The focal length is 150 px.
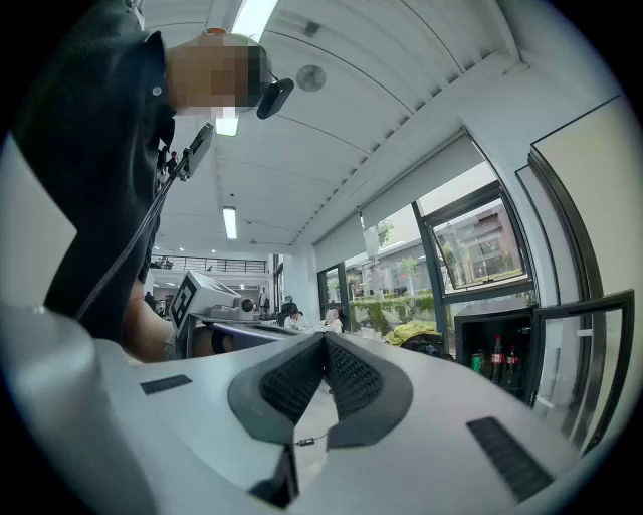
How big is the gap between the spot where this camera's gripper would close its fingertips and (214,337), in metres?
0.114

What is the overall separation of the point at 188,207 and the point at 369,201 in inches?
123.84

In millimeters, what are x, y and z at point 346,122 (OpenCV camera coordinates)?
(242, -1438, 1296)

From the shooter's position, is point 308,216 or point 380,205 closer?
point 380,205

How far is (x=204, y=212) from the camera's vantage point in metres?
2.388

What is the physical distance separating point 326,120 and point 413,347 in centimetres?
247.3

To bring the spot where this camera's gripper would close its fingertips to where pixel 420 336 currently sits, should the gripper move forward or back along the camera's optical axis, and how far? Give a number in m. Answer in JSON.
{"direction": "forward", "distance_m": 1.171}

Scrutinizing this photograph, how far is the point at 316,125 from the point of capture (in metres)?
1.313

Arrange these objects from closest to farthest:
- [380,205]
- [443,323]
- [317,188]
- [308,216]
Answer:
[443,323]
[380,205]
[317,188]
[308,216]

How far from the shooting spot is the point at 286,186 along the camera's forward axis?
7.232 ft

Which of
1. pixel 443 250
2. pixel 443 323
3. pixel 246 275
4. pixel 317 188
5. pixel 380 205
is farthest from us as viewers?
pixel 246 275

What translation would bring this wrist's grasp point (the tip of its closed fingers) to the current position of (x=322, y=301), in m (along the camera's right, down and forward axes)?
(-0.025, 0.967, 3.298)

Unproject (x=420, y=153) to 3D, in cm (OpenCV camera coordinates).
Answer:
(109.6, -117.0, 134.2)

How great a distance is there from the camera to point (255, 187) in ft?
6.918

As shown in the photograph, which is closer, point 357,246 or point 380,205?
point 380,205

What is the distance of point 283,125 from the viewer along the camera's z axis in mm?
1267

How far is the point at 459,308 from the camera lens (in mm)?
1129

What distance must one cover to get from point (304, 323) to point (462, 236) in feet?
9.062

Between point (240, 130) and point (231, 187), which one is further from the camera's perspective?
point (231, 187)

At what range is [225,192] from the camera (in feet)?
6.797

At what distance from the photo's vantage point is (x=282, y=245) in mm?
4238

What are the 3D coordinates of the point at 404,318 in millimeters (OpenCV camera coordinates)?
(1071, 812, 1787)

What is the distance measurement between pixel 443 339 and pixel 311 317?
2594mm

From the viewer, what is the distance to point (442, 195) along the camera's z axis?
4.289 ft

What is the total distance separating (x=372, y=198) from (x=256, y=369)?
93.21 inches

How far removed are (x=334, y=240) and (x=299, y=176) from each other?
139.8 cm

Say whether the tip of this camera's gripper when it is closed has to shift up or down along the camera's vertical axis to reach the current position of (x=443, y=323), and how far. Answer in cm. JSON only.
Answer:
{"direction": "down", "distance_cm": 59.5}
